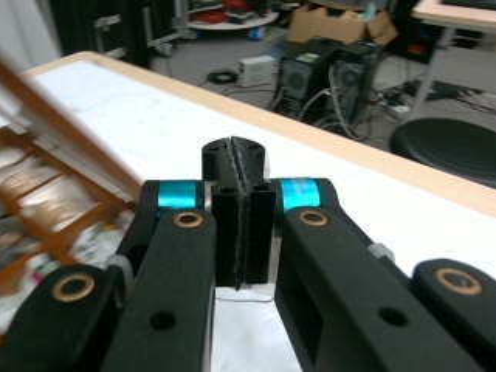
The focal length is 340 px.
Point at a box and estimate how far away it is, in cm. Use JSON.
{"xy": [313, 22], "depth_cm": 232.0}
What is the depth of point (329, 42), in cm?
170.1
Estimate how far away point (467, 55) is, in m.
1.45
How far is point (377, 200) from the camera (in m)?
0.36
